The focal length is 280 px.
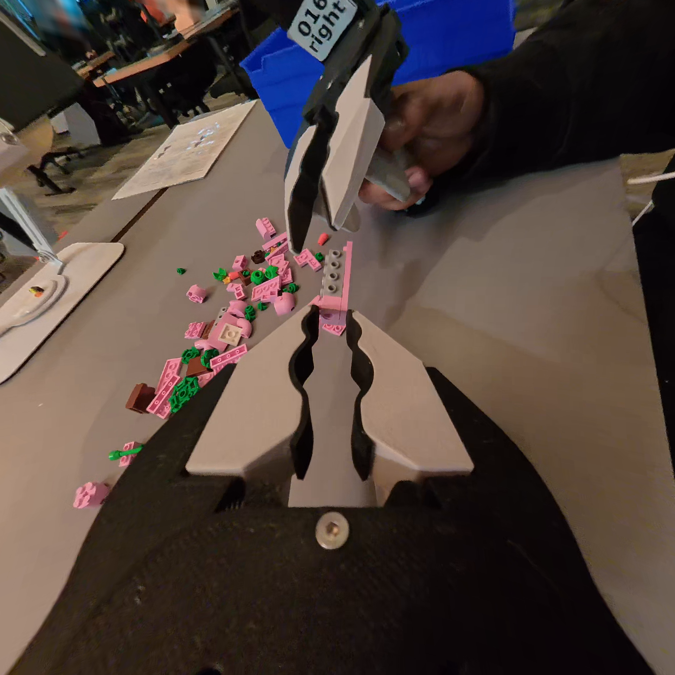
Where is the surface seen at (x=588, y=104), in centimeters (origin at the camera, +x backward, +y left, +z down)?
(-20.6, -18.2, -16.9)

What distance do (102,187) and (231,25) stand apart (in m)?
2.105

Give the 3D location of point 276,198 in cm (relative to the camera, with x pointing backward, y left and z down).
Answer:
(-35.3, 7.6, -17.3)

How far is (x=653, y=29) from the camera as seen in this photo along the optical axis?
0.185 metres

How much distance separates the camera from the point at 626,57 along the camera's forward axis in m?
0.191

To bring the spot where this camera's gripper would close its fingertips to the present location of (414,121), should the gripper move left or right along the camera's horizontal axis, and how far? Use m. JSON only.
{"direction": "right", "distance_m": 0.050}

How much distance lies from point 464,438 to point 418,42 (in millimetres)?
383

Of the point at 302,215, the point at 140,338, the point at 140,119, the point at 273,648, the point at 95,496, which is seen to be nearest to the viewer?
the point at 273,648

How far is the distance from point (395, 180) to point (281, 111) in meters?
0.309

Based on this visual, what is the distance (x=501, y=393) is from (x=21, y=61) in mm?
571

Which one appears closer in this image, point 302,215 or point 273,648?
point 273,648

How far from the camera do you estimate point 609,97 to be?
20.2 cm

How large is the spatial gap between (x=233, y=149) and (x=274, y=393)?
1.798 feet

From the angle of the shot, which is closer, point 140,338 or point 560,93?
point 560,93

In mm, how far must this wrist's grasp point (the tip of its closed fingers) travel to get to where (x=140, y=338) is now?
237

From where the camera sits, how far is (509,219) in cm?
22.6

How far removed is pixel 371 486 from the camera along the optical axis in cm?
15.4

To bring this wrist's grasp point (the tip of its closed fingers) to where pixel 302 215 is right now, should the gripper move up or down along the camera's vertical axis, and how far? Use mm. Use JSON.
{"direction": "up", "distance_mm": 57}

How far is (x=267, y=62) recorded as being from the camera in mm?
325

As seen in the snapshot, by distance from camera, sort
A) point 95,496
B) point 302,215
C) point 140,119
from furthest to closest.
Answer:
point 140,119
point 95,496
point 302,215

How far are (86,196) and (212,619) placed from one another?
4128 millimetres

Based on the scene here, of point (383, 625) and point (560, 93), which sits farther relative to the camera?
point (560, 93)

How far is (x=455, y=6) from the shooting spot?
25.0 cm

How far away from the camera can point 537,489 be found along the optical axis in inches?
2.39

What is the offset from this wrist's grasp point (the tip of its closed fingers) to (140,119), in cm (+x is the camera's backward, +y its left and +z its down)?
(-380.8, 275.1, -304.1)

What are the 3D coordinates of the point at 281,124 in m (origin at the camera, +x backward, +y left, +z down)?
(-0.389, 0.078, -0.292)

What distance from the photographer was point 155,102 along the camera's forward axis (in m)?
1.908
